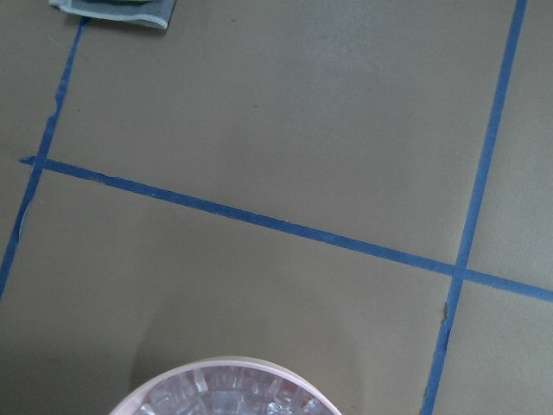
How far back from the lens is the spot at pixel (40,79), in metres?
0.385 metres
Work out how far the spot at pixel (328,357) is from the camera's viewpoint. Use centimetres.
35.9 centimetres
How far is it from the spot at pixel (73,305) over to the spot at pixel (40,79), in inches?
8.6 inches
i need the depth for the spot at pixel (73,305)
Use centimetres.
36.7 centimetres
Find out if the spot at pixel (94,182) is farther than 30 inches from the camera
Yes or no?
no
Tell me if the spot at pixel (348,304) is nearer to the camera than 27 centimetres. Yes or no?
no
